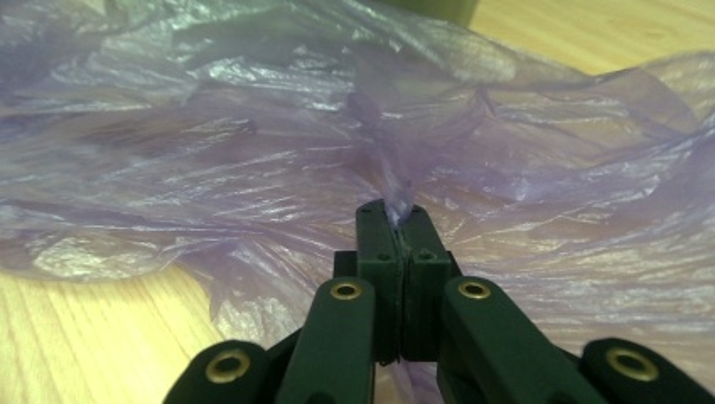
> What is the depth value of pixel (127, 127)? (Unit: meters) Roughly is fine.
0.14 meters
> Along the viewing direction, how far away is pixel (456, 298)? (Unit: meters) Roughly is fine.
0.07 meters
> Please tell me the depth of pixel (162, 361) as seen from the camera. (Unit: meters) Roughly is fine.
0.09 meters
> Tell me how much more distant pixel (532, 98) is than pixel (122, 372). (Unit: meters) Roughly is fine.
0.06 meters
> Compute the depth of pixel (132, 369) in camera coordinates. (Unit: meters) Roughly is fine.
0.10 meters
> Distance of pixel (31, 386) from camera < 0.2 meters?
Yes
